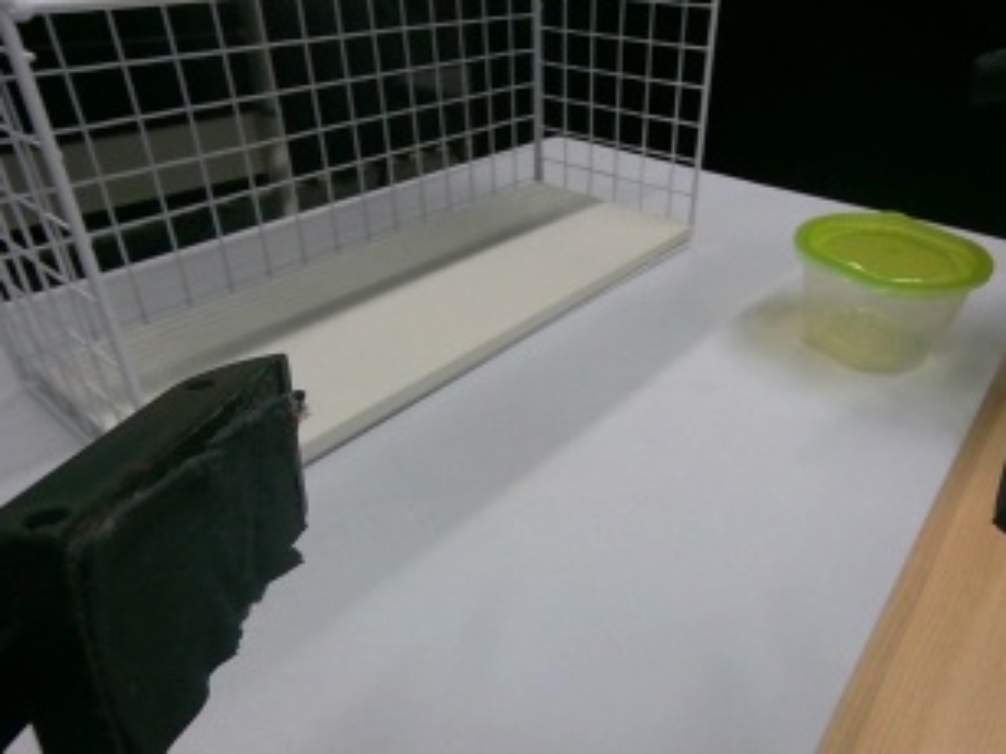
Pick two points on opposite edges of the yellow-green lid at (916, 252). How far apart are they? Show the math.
True span ≈ 10.6 cm
Edge pixels: (796, 241), (992, 260)
Span in pixels = sqrt((992 - 796)^2 + (260 - 241)^2) = 197 px
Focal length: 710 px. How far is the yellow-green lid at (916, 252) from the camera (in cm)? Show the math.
Distance from the camera = focal length * true span / span in pixels = 710 * 10.6 / 197 = 38.2 cm
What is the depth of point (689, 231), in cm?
53.7
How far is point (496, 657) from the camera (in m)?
0.240
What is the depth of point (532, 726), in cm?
22.0
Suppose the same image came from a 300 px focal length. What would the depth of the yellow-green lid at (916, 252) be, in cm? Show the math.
Distance from the camera = focal length * true span / span in pixels = 300 * 10.6 / 197 = 16.1 cm
